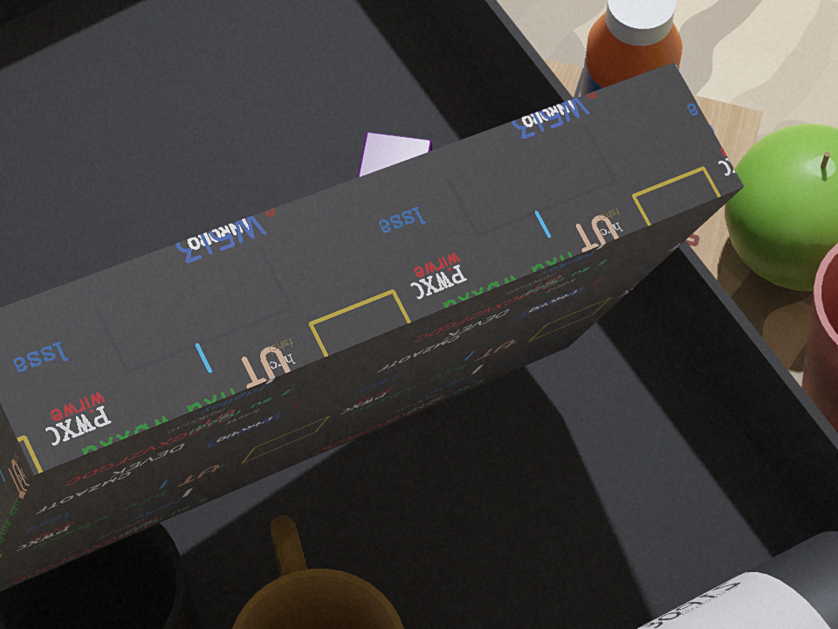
Depth to the mug located at 313,594, please. [millimetres]
Answer:
803 mm
Tell me the distance between the camera and point 596,255. [millimetres]
Answer:
718 mm
For point 594,278 and point 546,14, which is farther from the camera?
Answer:
point 546,14
From where this photo was taken, how far away is point 717,618? [millimetres]
Answer:
750 mm
Compute the norm of the vector from point 456,357 to point 717,618. [millimetres]
Answer:
140 mm
